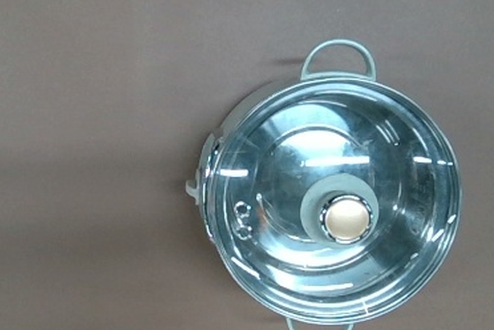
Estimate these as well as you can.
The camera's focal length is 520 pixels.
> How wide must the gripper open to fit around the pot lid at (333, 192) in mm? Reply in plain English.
Approximately 237 mm.
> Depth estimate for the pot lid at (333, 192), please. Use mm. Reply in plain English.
444 mm.
